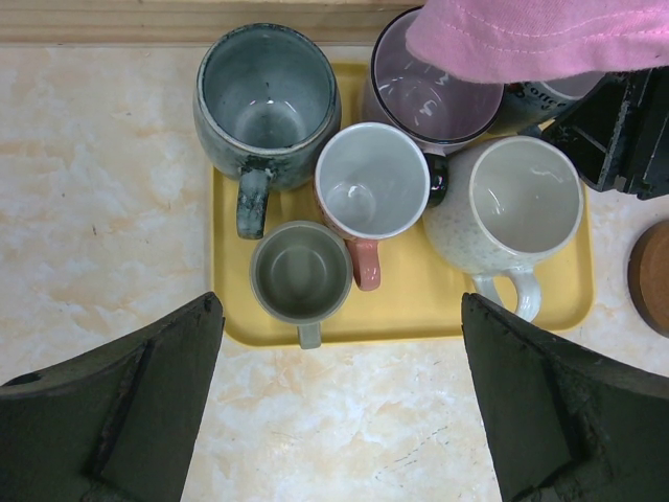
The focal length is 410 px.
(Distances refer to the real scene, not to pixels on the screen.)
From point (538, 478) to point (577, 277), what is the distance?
0.303m

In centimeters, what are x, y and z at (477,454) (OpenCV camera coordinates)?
(11.0, 16.2, 32.3)

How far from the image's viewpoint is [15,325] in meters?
0.285

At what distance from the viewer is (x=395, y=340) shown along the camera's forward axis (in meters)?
0.305

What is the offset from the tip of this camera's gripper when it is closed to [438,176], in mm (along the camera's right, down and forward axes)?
(61, -66, 106)

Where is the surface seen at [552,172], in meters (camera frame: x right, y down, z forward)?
(0.141, -0.053, 0.269)

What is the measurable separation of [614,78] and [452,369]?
225 millimetres

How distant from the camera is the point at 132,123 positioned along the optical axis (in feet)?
1.008

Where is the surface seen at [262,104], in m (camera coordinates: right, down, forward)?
(-0.059, -0.112, 0.310)

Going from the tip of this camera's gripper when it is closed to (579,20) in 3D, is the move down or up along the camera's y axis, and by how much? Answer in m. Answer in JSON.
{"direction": "up", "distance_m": 0.083}

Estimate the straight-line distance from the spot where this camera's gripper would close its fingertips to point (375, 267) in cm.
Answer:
10.6

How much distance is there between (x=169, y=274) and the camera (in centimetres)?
30.2

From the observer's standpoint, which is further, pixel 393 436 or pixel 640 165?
pixel 393 436

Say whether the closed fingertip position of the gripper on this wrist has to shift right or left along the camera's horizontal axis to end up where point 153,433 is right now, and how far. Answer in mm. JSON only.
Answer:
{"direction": "left", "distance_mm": 47}

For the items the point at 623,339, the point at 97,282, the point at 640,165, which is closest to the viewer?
the point at 640,165

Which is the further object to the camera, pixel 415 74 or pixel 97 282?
pixel 415 74

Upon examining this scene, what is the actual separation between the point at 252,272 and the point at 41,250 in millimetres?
164

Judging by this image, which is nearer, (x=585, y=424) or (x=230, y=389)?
(x=585, y=424)

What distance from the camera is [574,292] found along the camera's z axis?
0.343 meters

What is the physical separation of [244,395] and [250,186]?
0.526ft

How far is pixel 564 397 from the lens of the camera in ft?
0.248

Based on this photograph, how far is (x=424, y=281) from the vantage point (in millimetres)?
327

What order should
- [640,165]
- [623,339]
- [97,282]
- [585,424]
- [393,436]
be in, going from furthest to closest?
1. [623,339]
2. [393,436]
3. [97,282]
4. [640,165]
5. [585,424]

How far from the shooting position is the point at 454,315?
1.075 feet

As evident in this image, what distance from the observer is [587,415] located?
0.068 m

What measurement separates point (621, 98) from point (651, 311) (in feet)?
0.677

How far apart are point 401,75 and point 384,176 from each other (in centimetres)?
9.9
